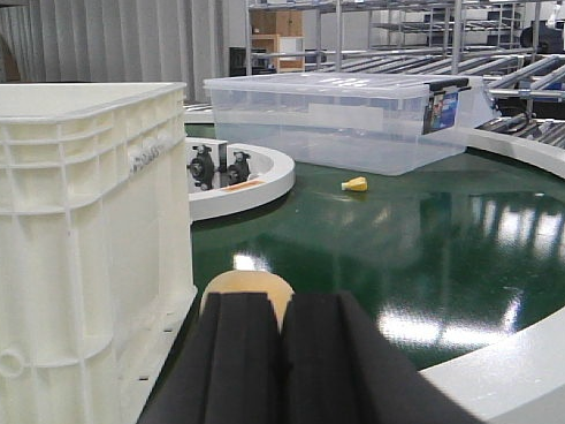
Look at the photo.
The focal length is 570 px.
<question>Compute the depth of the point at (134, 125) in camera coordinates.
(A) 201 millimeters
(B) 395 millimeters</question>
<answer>(B)</answer>
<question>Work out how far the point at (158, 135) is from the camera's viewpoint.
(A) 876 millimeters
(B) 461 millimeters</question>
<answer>(B)</answer>
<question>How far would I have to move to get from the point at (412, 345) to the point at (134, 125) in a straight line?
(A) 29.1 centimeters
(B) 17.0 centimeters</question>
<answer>(A)</answer>
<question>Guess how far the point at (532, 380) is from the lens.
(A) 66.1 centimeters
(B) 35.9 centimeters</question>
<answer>(B)</answer>
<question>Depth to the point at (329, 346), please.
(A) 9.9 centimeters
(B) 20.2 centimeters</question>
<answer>(A)</answer>
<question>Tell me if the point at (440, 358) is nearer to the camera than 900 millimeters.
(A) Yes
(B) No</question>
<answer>(A)</answer>
